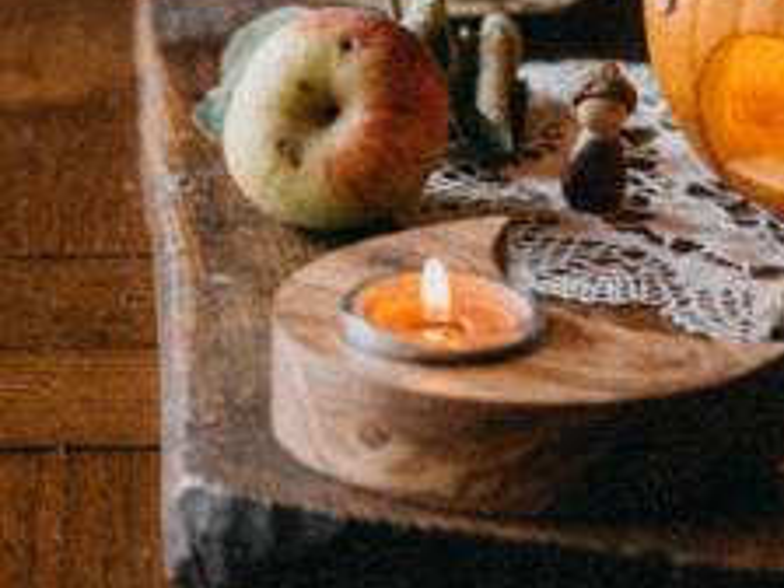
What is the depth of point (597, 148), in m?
1.300
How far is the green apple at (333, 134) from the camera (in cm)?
126.9
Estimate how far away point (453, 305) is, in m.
1.134
